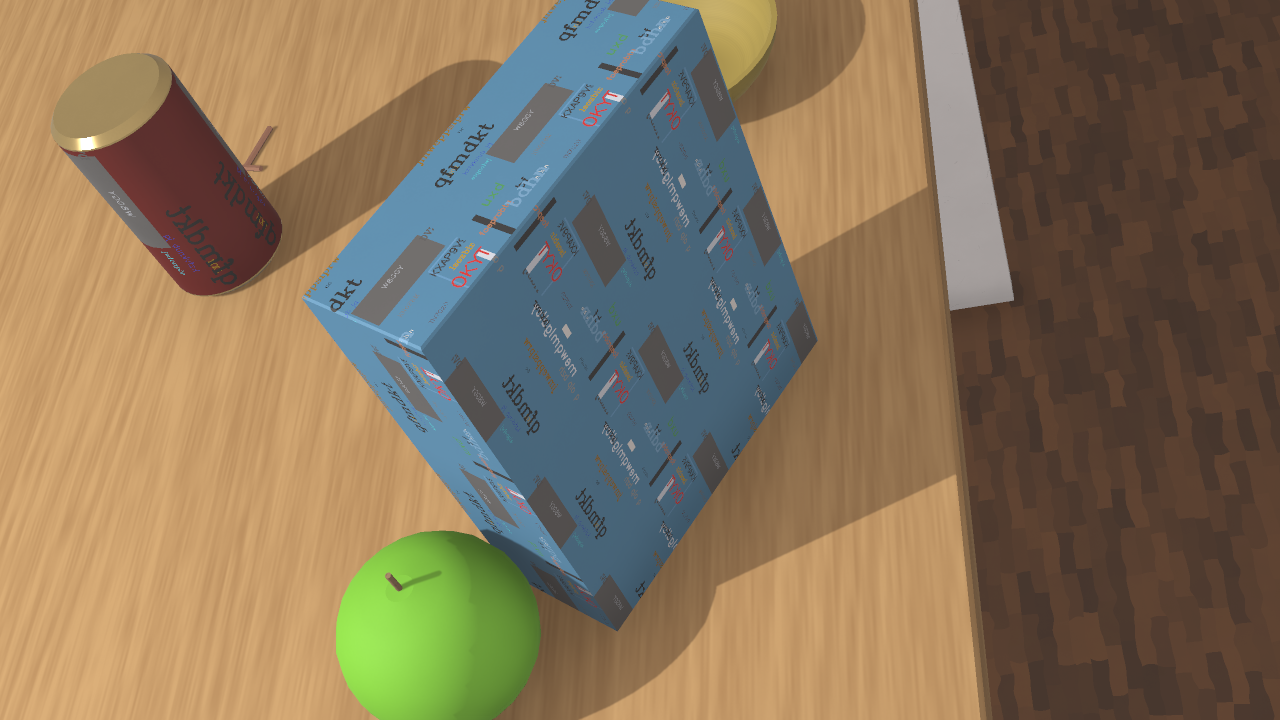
Q: Quick sanity check: the box at x=579, y=299 more than 30 centimeters out from the camera? (yes/no)
A: Yes.
Q: The hex key at x=257, y=151 is how far from the can at x=167, y=173? No need to be exact. Tell me briefly.
A: roughly 13 centimeters
Q: The can at x=167, y=173 and the hex key at x=257, y=151: which one is nearer to the camera? Answer in a sentence.
A: Pretty sure it's the can.
Q: how far is the box at x=579, y=299 from the spot at x=753, y=702 in real life
No need to be exact. Tell me briefly.
A: About 17 centimeters, straight-line.
Q: Distance of the spot at x=1157, y=56 from the lens? No need to be exact. Answer in a sentence.
A: The spot at x=1157, y=56 sits about 160 centimeters away.
Q: Estimate the camera's range to the spot at x=1038, y=57. No need to be exact. Tell me briefly.
A: About 165 centimeters.
Q: What's the depth of the spot at x=195, y=301 in this frame? No need to be exact. Tell me briefly.
A: Somewhere near 82 centimeters.
